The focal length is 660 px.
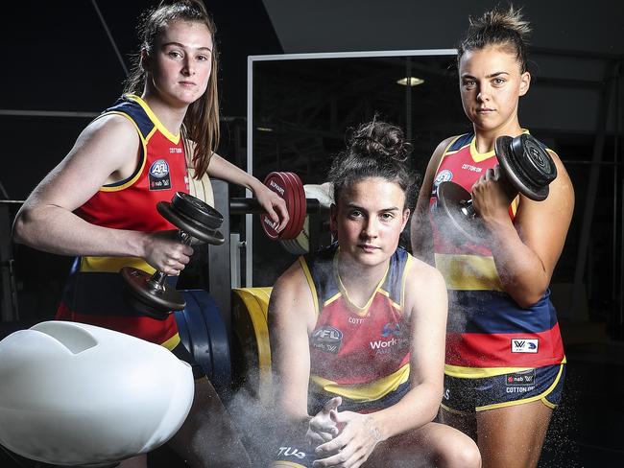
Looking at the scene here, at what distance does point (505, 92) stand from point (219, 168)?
46 cm

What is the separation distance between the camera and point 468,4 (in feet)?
8.80

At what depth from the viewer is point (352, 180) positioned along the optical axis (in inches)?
31.4

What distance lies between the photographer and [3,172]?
3.06m

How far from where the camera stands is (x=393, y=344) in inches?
32.6

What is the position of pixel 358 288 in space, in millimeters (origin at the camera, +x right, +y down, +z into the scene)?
(59, 68, 830)

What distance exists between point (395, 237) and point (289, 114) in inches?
86.0

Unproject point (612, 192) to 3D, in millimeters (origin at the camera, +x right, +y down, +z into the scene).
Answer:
(1531, -212, 3355)

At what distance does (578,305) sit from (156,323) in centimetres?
265

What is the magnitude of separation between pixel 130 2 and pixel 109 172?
8.55 ft

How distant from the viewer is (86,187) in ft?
2.47

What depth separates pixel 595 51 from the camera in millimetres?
2381

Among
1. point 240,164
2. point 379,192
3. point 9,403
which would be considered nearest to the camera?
point 9,403

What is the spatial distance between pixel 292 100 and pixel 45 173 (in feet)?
3.96

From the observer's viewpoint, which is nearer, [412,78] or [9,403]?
[9,403]

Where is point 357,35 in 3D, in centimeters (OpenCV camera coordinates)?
(22, -94, 311)

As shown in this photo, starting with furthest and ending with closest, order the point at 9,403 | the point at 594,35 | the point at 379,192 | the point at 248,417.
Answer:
the point at 594,35
the point at 248,417
the point at 379,192
the point at 9,403

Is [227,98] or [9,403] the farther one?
[227,98]

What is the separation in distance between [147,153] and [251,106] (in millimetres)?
2246

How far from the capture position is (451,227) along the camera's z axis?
818 mm

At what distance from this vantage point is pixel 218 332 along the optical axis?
43.2 inches

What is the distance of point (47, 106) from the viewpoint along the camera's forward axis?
3.08m

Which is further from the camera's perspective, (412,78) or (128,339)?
(412,78)
